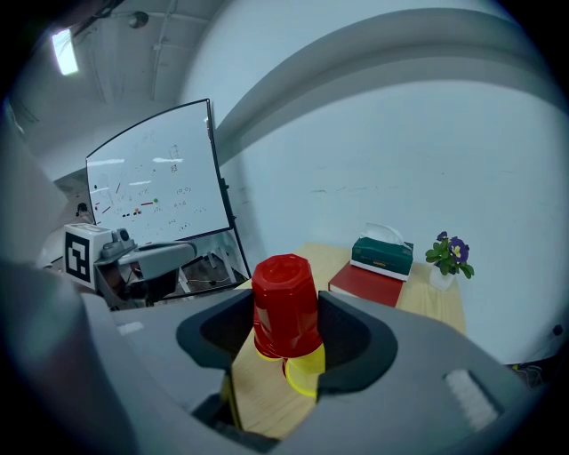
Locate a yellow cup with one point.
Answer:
[306,374]

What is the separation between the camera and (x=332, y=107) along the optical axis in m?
0.389

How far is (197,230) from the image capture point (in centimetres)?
76.6

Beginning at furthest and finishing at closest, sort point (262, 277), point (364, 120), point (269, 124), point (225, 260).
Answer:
point (225, 260) > point (269, 124) > point (364, 120) > point (262, 277)

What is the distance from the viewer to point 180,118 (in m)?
0.574

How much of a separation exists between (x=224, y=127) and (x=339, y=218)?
85.9 centimetres

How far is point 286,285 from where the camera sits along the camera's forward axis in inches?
3.34

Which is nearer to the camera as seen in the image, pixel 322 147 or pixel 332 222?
pixel 322 147

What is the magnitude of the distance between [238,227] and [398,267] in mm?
1183

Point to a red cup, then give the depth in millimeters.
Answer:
(285, 306), 83 millimeters

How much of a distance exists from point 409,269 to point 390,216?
214 mm

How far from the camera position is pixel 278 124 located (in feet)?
1.869

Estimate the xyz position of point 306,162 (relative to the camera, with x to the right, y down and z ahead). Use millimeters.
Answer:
(82, -275, 550)

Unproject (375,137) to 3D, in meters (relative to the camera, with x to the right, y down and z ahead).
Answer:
(0.286, -0.286, 0.344)

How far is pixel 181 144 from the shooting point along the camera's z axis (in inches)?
24.57

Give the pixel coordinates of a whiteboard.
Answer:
(160, 187)

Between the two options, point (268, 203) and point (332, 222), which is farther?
point (268, 203)

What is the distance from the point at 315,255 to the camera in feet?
1.732

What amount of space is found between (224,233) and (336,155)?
1225mm

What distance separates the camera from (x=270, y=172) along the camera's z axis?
0.710 meters
